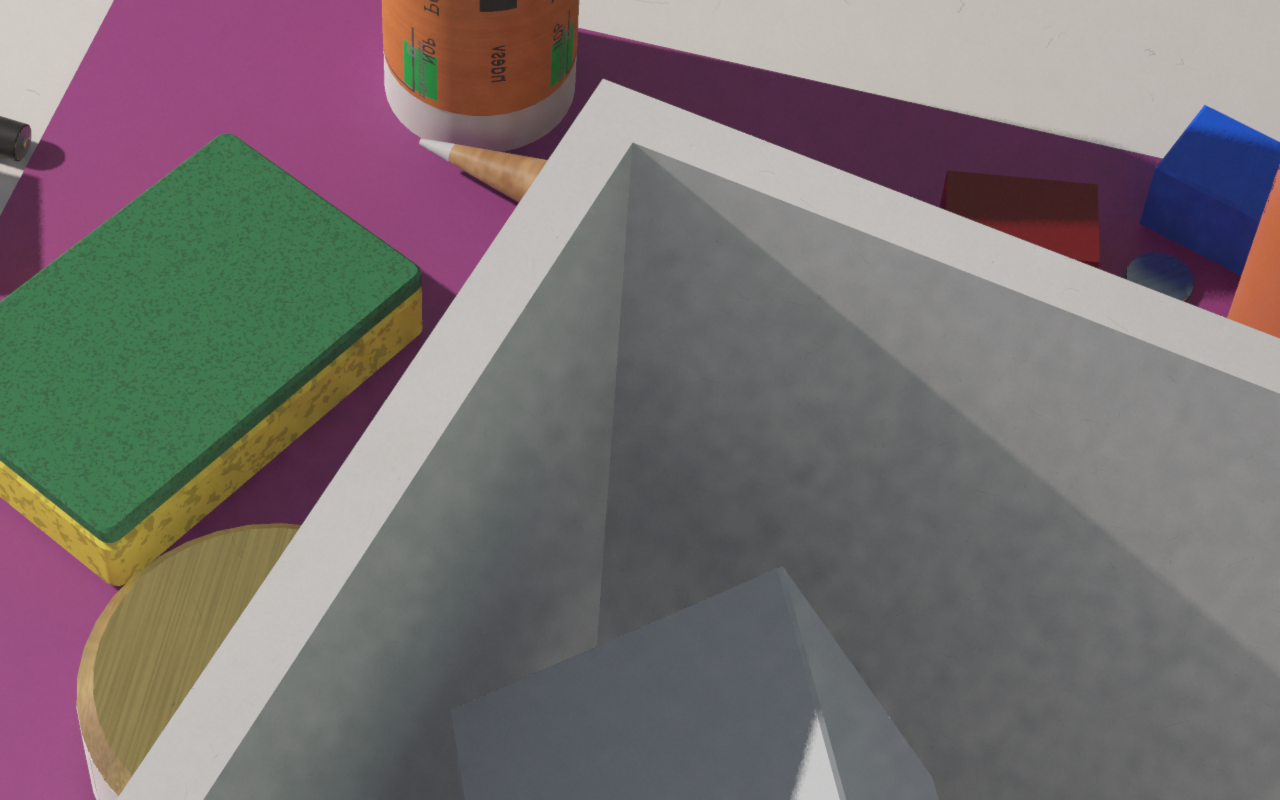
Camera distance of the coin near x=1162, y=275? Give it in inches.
30.0

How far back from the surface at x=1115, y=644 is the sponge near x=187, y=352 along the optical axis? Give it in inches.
6.6

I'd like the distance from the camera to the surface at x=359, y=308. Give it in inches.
28.0

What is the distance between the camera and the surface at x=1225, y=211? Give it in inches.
29.6

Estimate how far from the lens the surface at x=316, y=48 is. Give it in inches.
31.4

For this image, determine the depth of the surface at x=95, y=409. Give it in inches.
27.1

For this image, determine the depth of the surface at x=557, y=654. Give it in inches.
23.0

